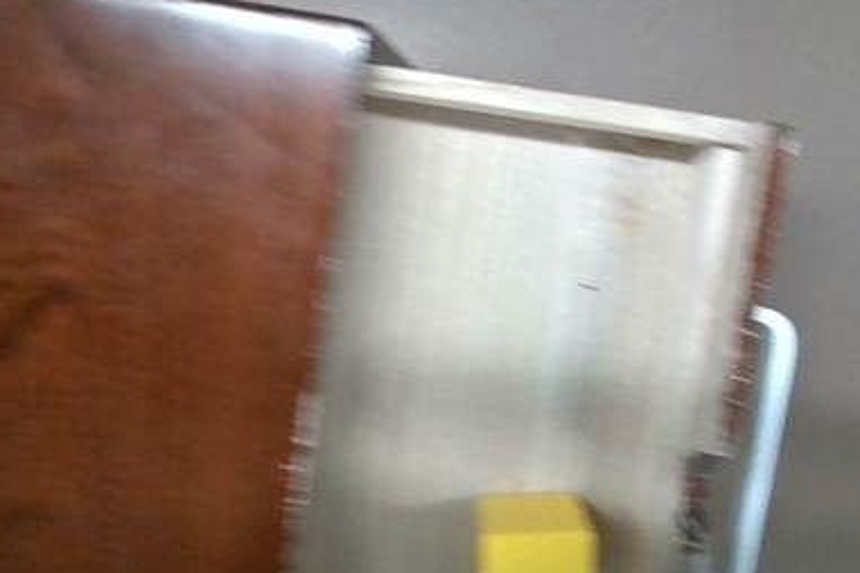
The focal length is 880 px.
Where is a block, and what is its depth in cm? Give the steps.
Location: (538, 562)
Opposite edges: (477, 566), (599, 566)
Span in the image = 599 − 477 = 122 px
Physical span ≈ 5.5 cm
Depth = focal length × physical span / span in the image = 880 × 5.5 / 122 = 39.7 cm
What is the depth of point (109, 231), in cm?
32.6
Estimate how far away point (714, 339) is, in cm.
38.6
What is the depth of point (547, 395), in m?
0.431
